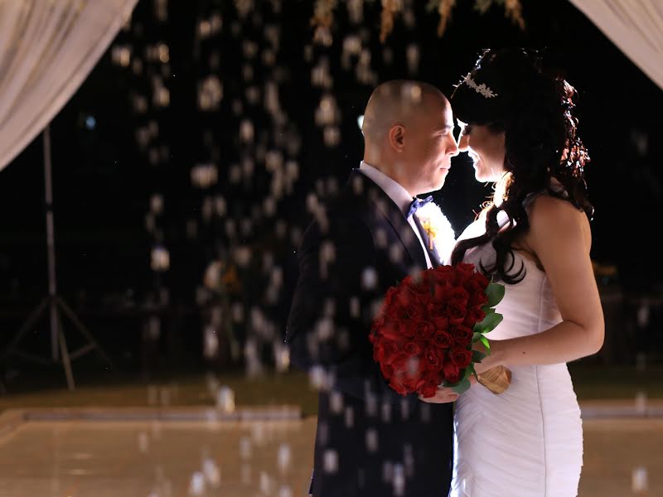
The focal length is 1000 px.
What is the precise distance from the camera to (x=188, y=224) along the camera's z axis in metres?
15.1

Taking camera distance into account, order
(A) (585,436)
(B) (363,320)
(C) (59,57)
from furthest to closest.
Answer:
(A) (585,436) → (C) (59,57) → (B) (363,320)

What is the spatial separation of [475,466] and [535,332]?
1.06 feet

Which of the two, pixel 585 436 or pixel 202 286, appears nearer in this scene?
pixel 585 436

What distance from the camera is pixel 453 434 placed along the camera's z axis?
2.21 m

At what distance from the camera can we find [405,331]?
1.90 metres

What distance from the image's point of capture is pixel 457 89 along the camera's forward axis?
88.2 inches

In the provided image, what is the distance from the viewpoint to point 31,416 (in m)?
6.03

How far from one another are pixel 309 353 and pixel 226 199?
12196 millimetres

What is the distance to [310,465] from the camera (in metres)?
4.86

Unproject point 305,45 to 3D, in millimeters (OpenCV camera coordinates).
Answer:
(-296, -2304, 11282)

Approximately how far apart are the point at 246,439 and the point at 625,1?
2.99 metres

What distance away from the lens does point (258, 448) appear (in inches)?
208

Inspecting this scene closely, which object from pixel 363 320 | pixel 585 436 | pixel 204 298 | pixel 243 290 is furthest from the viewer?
pixel 204 298

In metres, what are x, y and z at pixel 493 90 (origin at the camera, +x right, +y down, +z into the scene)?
(0.35, -0.34, 2.17)

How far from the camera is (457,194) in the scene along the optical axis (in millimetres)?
11623

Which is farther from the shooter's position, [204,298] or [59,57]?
[204,298]

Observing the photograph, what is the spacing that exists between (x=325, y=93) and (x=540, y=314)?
9.94 meters

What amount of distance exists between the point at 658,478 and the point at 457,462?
276 cm

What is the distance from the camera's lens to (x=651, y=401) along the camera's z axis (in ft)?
19.6

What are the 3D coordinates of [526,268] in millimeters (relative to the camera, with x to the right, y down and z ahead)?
(426, 44, 2175)

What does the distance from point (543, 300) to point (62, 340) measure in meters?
5.13

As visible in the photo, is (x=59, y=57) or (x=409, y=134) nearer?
(x=409, y=134)
